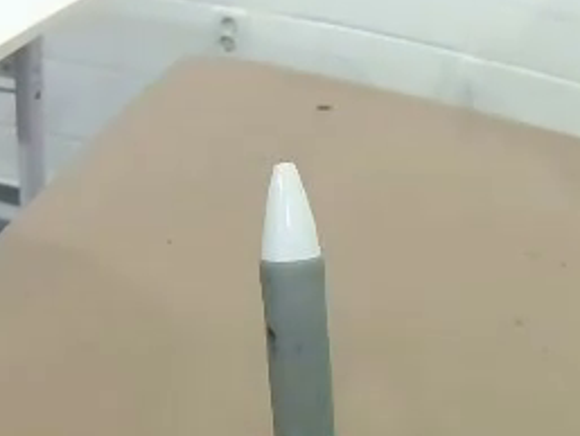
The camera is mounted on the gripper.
From the camera's viewpoint, the closer of the spot at pixel (75, 308) and the spot at pixel (368, 120) is the spot at pixel (75, 308).
Comparing how far the spot at pixel (127, 193) and the spot at pixel (396, 23) are from the camera, the nearer is the spot at pixel (127, 193).
The direct distance between the spot at pixel (75, 308) and the spot at pixel (459, 326) works out to 0.207 meters.
The distance of the spot at pixel (355, 71) from the spot at pixel (526, 1) is about 0.395 meters.
The estimated depth of the spot at pixel (459, 326) from the camera is 0.440 meters.
The 3D distance between the spot at pixel (396, 23) and the spot at pixel (368, 120) comes to 1.066 meters.
The depth at the spot at pixel (526, 1) is 1.556 meters.
